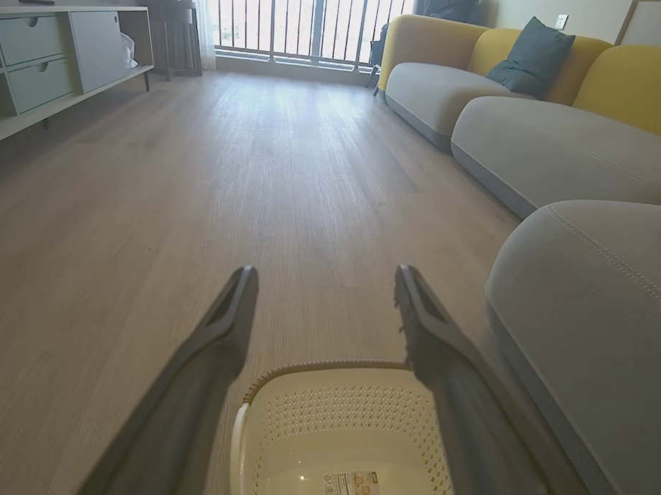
How long would a straight line from the dark cushion near (529, 53) to point (41, 53) be (metres)? 2.22
how about the dark cushion near (529, 53), is it farther than 3 m from the camera No
Estimate the distance from the camera to point (592, 149). Answer in metres. 1.01
Say the depth of point (360, 41). Answer in metres. 3.46
